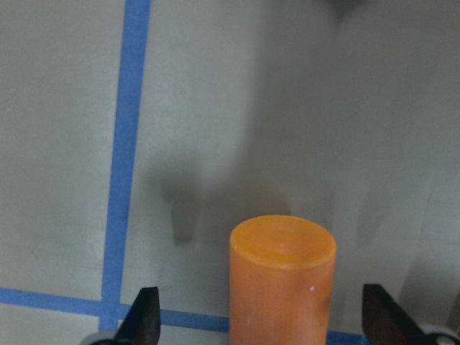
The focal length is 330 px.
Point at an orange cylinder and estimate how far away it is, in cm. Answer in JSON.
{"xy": [282, 254], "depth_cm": 13.6}
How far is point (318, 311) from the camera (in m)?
0.140
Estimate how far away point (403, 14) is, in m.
0.143
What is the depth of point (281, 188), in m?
0.165
